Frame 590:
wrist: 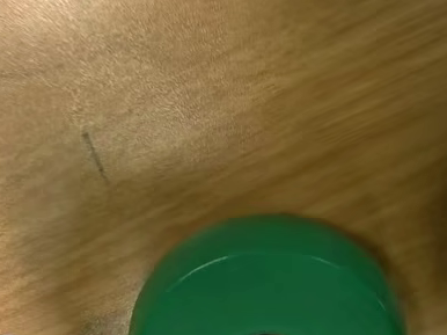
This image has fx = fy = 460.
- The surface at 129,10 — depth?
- ~9.3 cm.
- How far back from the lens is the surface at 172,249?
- ~9.7 cm.
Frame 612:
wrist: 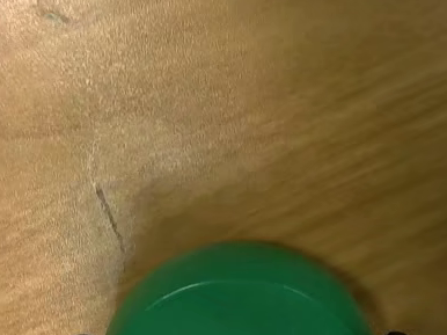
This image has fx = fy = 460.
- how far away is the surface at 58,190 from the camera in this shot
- ~10.2 cm.
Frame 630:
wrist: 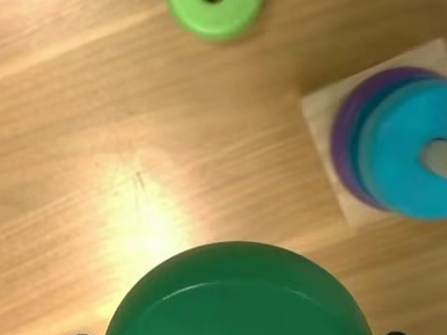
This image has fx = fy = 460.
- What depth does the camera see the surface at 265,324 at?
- ~8.8 cm.
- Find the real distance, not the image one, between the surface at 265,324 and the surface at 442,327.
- ~26.2 cm.
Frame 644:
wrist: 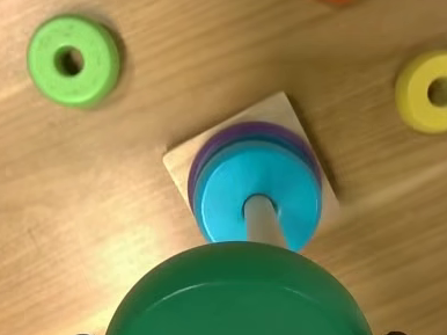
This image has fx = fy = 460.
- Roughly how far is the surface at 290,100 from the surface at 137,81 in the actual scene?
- ~9.6 cm.
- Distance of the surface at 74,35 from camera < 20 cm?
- No.
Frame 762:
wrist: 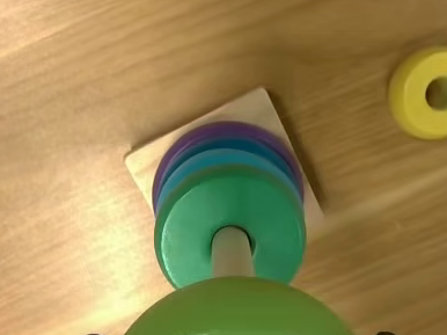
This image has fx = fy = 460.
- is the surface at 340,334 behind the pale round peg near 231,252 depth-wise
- No.
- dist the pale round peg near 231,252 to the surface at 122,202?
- ~13.7 cm.
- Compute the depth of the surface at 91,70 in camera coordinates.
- ~25.1 cm.
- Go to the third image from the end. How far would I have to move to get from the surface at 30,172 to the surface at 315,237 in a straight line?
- ~18.4 cm.
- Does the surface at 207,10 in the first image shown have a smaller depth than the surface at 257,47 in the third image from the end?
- Yes.
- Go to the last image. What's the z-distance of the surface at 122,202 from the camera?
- ~26.6 cm.
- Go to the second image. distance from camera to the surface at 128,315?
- ~8.7 cm.
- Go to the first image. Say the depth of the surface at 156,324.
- ~8.5 cm.
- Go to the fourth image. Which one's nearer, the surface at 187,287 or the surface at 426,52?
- The surface at 187,287.
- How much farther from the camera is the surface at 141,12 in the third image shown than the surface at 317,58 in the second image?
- 17.2 cm.
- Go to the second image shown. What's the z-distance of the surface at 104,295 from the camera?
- ~10.5 cm.
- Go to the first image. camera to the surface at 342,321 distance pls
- ~8.3 cm.
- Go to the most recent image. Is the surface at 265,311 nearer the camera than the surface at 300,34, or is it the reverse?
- The surface at 265,311.
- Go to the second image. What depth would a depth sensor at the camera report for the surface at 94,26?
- ~9.5 cm.
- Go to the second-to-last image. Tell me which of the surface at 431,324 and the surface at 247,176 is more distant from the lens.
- The surface at 431,324.
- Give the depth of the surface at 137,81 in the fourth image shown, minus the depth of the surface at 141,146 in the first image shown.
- 18.8 cm.
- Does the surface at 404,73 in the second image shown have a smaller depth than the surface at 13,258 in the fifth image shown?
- Yes.
